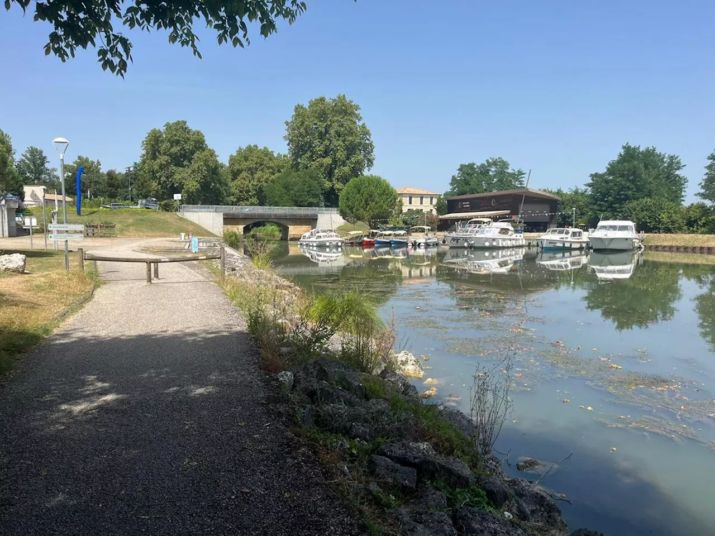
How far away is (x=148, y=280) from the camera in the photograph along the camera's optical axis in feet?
52.5

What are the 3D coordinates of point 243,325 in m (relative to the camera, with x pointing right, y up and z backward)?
(-2.15, -1.09, -10.20)

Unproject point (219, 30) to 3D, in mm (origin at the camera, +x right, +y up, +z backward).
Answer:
(-1247, 2144, -4863)

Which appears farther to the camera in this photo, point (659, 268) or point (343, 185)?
point (343, 185)

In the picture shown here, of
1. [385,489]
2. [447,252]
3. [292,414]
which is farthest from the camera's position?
[447,252]

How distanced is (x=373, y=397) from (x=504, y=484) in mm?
2194

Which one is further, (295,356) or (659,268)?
(659,268)

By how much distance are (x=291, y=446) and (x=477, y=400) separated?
3305 millimetres

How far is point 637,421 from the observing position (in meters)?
8.27

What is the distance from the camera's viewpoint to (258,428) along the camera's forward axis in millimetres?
5184

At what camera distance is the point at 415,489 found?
4480 millimetres

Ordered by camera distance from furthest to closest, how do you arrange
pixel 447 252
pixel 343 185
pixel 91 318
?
pixel 343 185 → pixel 447 252 → pixel 91 318

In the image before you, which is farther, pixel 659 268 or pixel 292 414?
pixel 659 268

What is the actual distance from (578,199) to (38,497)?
82866 mm

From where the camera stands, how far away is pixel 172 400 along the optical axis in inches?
233

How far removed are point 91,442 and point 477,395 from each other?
480 centimetres

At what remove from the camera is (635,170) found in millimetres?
71875

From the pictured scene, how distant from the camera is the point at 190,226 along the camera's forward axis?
5788 centimetres

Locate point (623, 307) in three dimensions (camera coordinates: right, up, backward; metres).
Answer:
(9.55, -1.41, -19.34)

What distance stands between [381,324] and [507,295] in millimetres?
10509

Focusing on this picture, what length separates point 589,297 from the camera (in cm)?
2170

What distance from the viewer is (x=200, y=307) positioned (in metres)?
12.2

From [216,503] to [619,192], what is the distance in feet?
258
